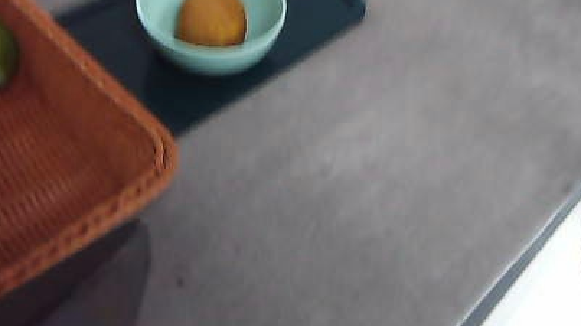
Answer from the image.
Which way to the bowl at (x=260, y=39) from the tool tip, left or right? -> left
How much approach distance remains between the fingertips and the bowl at (x=260, y=39) in centimetres? A rough figure will do. Number only. -> 41
